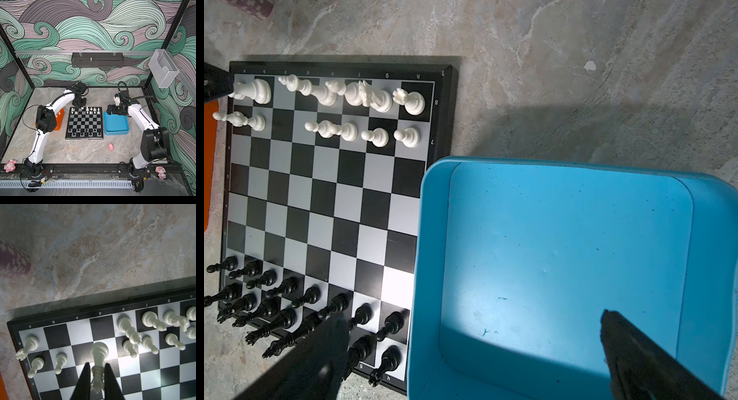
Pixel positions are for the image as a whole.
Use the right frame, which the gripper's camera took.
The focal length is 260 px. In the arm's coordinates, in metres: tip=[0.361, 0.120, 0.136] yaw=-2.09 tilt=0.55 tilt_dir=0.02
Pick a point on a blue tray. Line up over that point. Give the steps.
Blue tray: pixel (571, 232)
Spot straight below the gripper: (515, 244)
Offset right in the image ≈ 0.044 m
Offset up in the image ≈ 0.011 m
Image right, in the arm's axes = (cos(yaw), sin(yaw)) = (cos(-2.09), sin(-2.09)) = (-0.496, -0.868)
Image up, in the arm's axes = (-sin(yaw), cos(yaw)) = (0.868, -0.496)
Move = offset right * image right + offset up * image up = 0.044 * (-0.496, -0.868) + 0.011 * (0.868, -0.496) = (-0.012, -0.044) m
Target = tip + move = (0.361, 0.120) + (-0.012, -0.044) = (0.349, 0.076) m
Distance to move = sqrt((-0.012)^2 + (-0.044)^2) = 0.046 m
Lined up already (within 0.02 m)? 0.046 >= 0.02, so no
